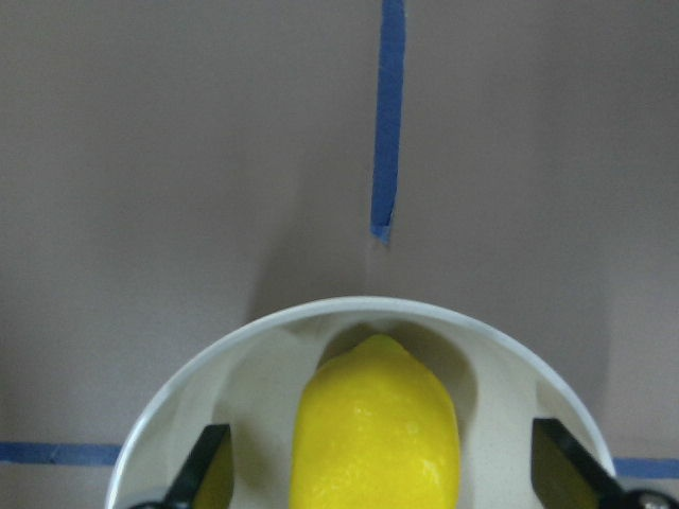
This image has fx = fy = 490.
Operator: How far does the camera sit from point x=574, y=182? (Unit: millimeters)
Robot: ~200 millimeters.
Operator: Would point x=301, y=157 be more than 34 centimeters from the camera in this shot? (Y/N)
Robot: N.
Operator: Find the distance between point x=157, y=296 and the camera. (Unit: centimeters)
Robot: ~20.6 centimeters.
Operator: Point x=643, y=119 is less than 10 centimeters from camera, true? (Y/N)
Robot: N.
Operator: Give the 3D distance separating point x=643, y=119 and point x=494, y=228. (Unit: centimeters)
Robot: ~7.3 centimeters.
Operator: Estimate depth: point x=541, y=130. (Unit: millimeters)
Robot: ~197 millimeters.
